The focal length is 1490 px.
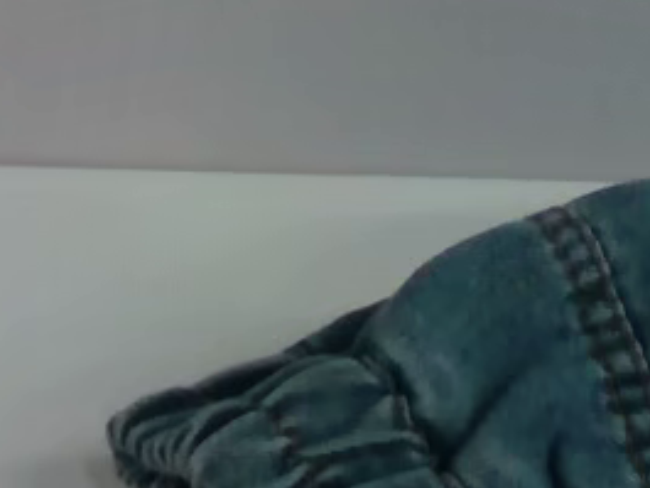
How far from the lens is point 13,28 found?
1.057 feet

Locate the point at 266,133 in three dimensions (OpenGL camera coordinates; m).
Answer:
(-0.014, 0.027, -0.358)

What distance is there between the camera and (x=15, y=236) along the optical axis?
1.035 feet

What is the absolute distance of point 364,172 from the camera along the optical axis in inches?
14.69

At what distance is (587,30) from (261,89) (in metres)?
0.08

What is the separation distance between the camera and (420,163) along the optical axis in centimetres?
37.7

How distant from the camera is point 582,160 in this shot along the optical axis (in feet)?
1.29

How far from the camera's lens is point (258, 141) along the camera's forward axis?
0.36 meters

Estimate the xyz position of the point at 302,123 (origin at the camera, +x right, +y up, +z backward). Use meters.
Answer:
(-0.005, 0.029, -0.360)

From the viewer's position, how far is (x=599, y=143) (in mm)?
391

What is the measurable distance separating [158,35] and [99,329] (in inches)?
2.89

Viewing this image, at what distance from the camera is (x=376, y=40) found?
34.9cm

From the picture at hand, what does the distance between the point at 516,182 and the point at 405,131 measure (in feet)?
0.12

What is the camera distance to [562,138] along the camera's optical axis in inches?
15.20

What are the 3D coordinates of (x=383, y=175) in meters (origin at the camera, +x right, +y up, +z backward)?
(0.015, 0.017, -0.375)
